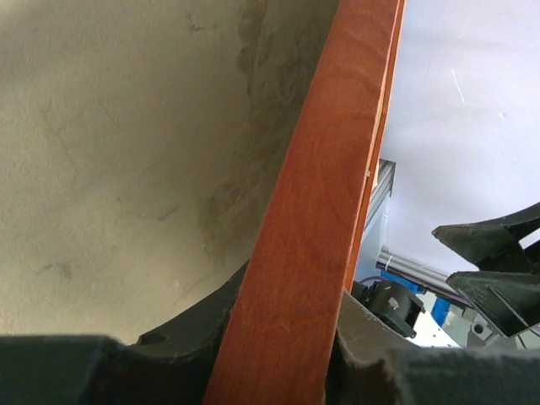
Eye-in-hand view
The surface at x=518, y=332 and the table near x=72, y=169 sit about 36.1 cm from each other.
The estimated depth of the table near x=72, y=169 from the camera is 18.9 cm.
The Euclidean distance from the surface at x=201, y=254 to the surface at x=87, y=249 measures 9.7 cm.
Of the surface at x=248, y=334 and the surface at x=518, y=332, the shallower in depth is the surface at x=248, y=334.
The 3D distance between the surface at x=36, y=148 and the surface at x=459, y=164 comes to 65.5 cm.
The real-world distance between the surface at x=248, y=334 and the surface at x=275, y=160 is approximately 27.4 cm.
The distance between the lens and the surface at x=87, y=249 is 21.2 cm.
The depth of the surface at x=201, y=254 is 29.5 cm.
